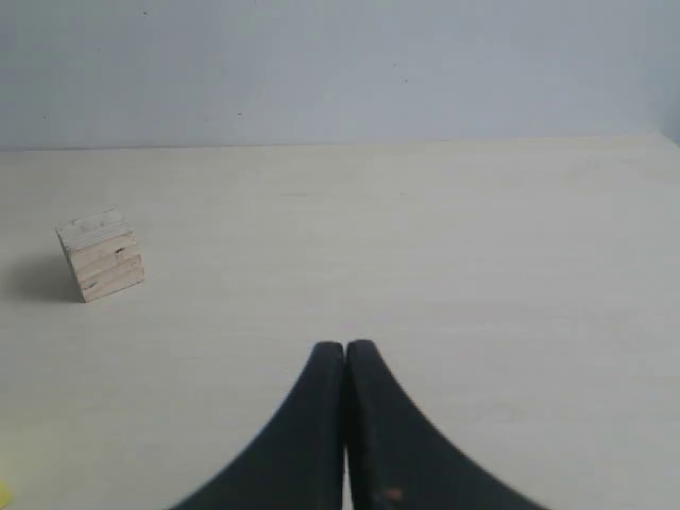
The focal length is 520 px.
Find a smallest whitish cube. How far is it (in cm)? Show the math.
Pixel: (100, 244)
Edge pixels: (88, 216), (117, 290)
Size in the image = √((117 - 88)² + (290 - 216)²) = 79 px
True size ≈ 6.5 cm
Distance = focal length · true size / size in the image = 520 · 6.5 / 79 = 42.8 cm
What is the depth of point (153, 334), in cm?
39.3
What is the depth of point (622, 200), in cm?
56.5
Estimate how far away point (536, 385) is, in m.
0.35
